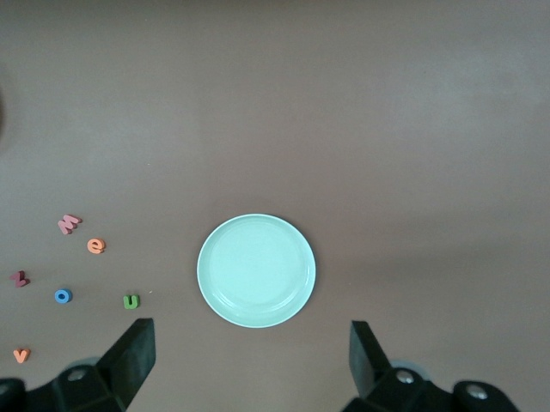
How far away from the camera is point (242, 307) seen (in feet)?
1.90

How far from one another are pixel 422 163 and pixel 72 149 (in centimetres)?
58.4

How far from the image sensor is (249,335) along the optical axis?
0.59 m

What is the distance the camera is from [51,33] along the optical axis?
1.721 ft

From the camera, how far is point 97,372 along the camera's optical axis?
0.11 metres

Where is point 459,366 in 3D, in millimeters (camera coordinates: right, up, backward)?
(333, -292, -602)

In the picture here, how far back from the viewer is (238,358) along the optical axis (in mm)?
600

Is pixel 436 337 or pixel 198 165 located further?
pixel 436 337

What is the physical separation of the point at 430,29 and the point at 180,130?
43.3cm

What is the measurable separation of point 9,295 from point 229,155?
1.519ft

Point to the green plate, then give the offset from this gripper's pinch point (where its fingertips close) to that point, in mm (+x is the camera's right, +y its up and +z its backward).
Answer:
(255,269), offset (-26, -48, -410)

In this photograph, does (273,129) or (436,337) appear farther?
(436,337)

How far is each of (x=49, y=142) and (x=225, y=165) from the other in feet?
0.97

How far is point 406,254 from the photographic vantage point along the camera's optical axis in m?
0.57

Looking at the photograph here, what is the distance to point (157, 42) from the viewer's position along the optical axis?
527mm

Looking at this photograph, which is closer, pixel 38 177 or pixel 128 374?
pixel 128 374

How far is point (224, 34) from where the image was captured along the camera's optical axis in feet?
1.73

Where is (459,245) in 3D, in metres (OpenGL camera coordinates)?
(0.316, -0.065, -0.573)
